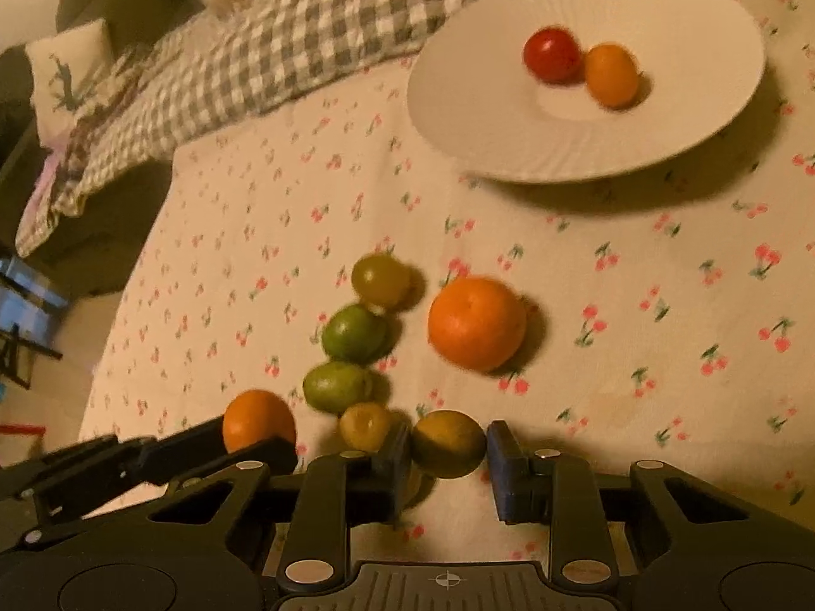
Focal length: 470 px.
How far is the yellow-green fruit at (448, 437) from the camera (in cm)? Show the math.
Real size ~ 2.0 cm
Opposite edges: (448, 410), (448, 479)
Size in the image = 479 - 410 = 69 px
Depth = focal length * real size / size in the image = 470 * 2.0 / 69 = 13.6 cm
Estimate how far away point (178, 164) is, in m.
0.46
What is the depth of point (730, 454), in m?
0.15
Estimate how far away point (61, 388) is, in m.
1.12
